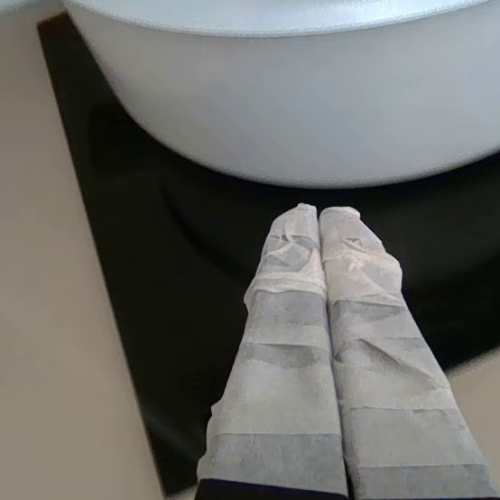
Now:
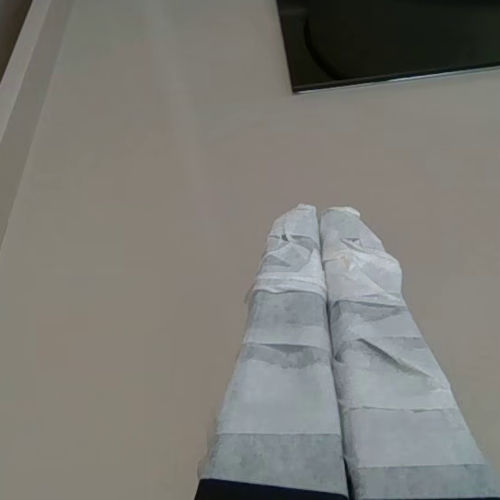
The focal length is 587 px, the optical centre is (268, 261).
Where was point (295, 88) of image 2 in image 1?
[169, 486]
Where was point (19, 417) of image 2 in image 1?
out of view
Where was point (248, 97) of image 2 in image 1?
out of view
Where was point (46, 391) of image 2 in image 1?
out of view
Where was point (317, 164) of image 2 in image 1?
out of view
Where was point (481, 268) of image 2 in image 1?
out of view
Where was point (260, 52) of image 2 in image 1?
[100, 397]
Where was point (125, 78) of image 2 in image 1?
out of view
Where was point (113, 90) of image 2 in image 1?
out of view
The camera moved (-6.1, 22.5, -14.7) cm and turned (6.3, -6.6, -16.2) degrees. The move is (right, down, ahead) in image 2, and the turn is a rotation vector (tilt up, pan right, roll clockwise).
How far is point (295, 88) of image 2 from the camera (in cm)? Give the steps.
In image 1: (169, 486)
Lens distortion: small
Corrected for the turn = (169, 486) rotated by (-6.3, 6.6, 16.2) degrees = (164, 529)
Disparity in y = 529 - 88 = 441 px
Pixels from centre = 529 - 261 = 268 px
Depth = (focal length * move down - pixels from centre * move ahead) / disparity = (587 * 22.5 - 268 * (-14.7)) / 441 = (13207.5 - (-3939.6)) / 441 = 17147.1 / 441 = 38.9 cm
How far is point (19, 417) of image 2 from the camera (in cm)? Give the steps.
In image 1: out of view, so can't triangulate
Depth ~ 26.7 cm
